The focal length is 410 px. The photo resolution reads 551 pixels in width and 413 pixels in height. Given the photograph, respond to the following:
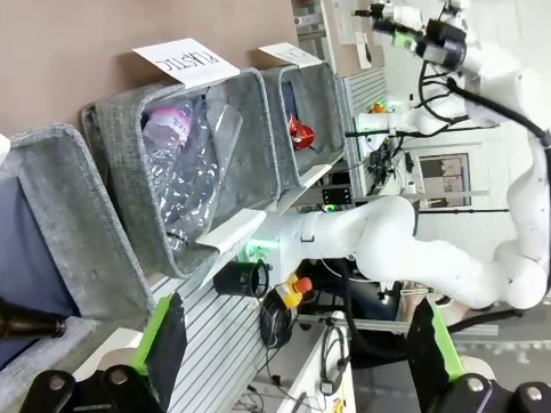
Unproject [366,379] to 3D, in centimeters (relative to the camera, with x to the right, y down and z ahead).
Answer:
(75.0, 140.7, 312.3)

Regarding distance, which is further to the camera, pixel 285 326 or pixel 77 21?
pixel 285 326

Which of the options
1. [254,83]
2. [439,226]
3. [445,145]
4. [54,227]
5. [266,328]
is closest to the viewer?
[54,227]

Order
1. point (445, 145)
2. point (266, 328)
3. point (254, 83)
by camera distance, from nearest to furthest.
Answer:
point (254, 83) < point (266, 328) < point (445, 145)

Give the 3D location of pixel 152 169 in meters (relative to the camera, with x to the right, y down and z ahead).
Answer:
(-0.168, -0.051, 0.546)

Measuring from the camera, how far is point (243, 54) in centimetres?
77.0

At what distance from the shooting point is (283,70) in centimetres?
68.5

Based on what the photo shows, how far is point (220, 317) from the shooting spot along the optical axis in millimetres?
929

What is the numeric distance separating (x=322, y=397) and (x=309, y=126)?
79.3cm

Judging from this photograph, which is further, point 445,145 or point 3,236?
point 445,145

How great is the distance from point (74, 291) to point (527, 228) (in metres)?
0.78

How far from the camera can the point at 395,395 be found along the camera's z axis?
292.7 centimetres

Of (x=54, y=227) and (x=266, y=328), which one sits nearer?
(x=54, y=227)

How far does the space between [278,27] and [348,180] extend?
1.29 meters

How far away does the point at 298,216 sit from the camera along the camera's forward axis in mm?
997

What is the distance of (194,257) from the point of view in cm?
52.3

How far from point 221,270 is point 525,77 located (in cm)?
75.8

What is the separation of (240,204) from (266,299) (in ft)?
1.58

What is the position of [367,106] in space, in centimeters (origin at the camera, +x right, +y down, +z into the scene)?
(51.4, -55.4, 221.8)

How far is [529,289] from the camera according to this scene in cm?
71.4

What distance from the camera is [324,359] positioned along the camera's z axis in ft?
3.93

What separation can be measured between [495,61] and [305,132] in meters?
0.44

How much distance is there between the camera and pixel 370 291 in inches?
87.32
